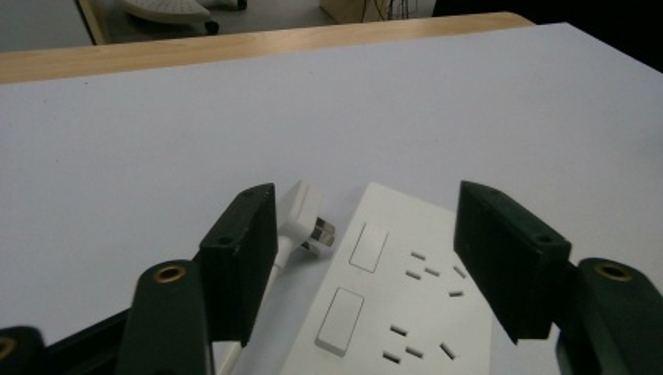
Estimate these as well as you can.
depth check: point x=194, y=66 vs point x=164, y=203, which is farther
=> point x=194, y=66
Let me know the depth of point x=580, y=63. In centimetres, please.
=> 45.5
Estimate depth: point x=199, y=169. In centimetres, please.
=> 23.8
